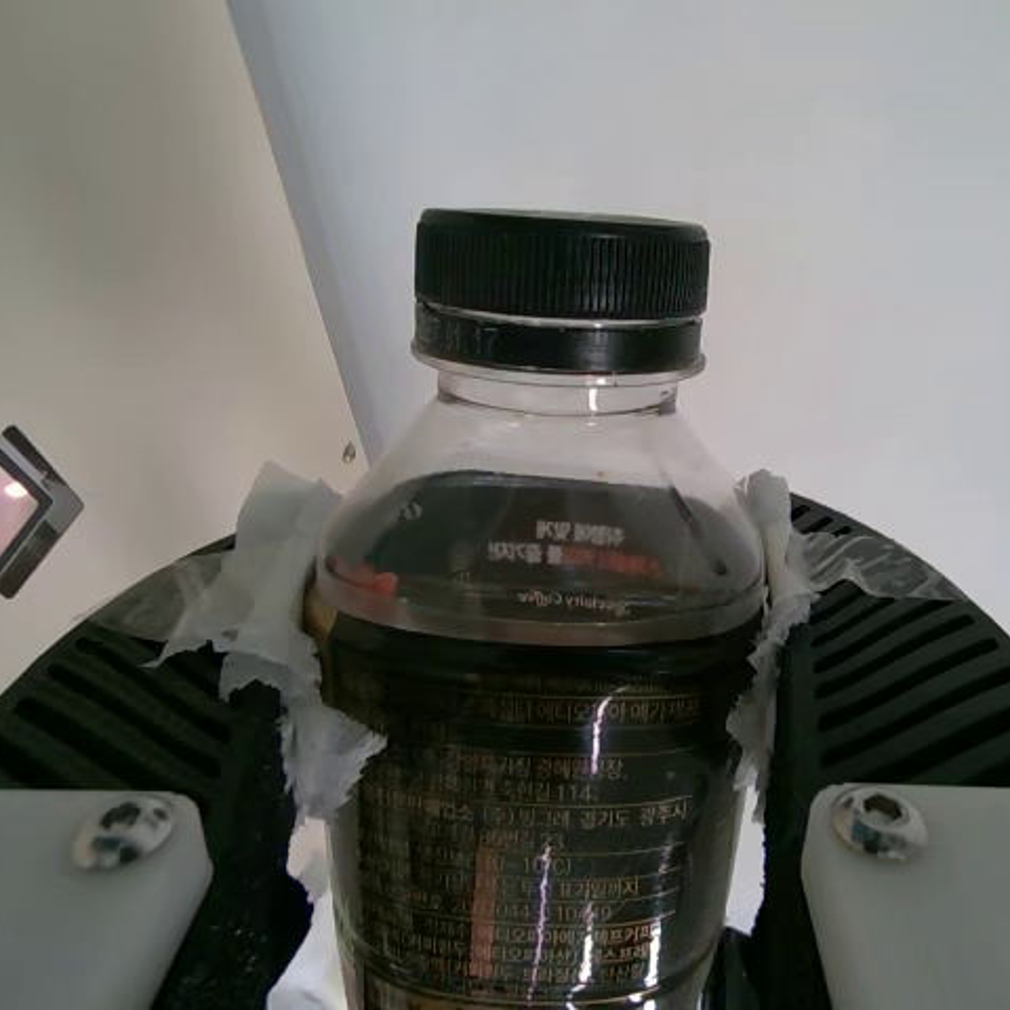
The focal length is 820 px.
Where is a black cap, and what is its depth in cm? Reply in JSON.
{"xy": [621, 283], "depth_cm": 9.5}
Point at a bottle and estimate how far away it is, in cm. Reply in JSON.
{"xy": [533, 609], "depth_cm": 9.0}
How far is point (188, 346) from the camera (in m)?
0.41
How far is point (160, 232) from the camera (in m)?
0.38
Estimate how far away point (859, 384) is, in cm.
48.7
